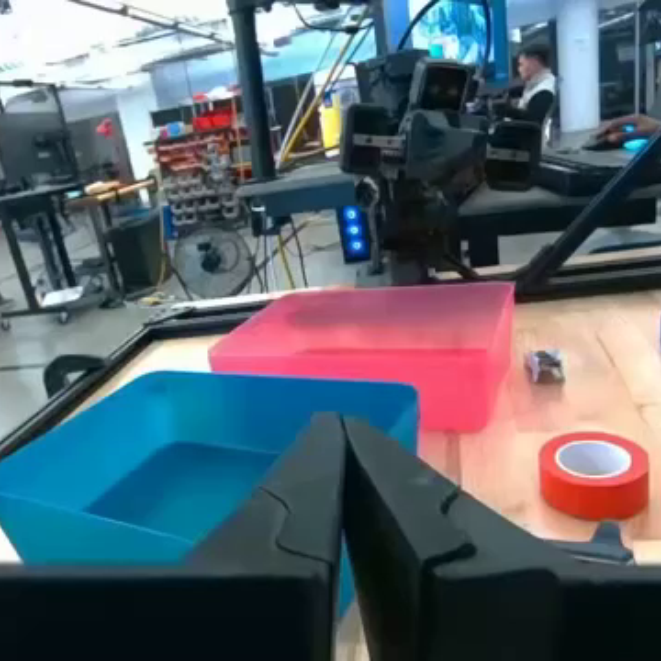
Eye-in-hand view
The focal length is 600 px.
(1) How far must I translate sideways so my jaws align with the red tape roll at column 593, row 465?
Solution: 18.2 cm right
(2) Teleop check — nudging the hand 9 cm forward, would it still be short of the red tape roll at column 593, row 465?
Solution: Yes
